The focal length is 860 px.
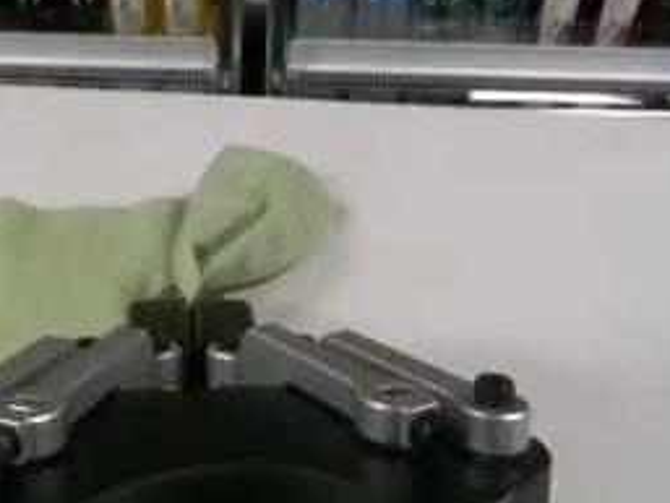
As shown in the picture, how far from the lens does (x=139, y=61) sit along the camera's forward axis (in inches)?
40.45

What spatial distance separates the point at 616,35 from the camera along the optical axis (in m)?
1.139

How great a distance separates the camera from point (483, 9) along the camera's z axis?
1.139m

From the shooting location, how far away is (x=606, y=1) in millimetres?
1104

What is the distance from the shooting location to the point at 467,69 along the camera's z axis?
1.045 meters

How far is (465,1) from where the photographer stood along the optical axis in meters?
1.129
